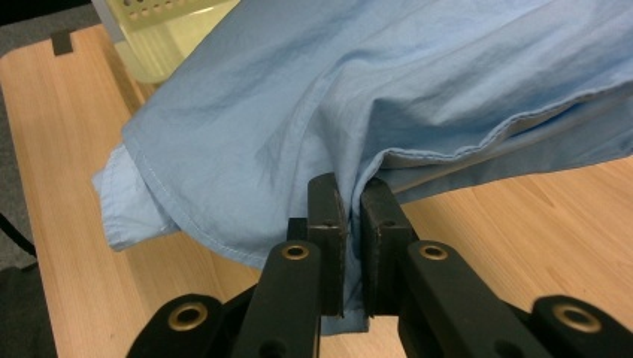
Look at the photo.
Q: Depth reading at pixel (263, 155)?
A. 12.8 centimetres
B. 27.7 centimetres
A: A
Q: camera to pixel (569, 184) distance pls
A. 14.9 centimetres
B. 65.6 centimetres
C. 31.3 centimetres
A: C
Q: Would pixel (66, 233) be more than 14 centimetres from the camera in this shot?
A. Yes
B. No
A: A
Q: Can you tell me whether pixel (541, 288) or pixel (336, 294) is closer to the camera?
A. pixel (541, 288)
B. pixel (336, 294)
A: B
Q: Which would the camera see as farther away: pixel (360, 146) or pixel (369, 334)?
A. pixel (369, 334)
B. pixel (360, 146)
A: A
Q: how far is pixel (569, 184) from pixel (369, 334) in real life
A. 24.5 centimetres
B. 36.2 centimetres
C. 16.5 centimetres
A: A
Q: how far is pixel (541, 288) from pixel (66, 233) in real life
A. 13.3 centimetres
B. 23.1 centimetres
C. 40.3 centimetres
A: C
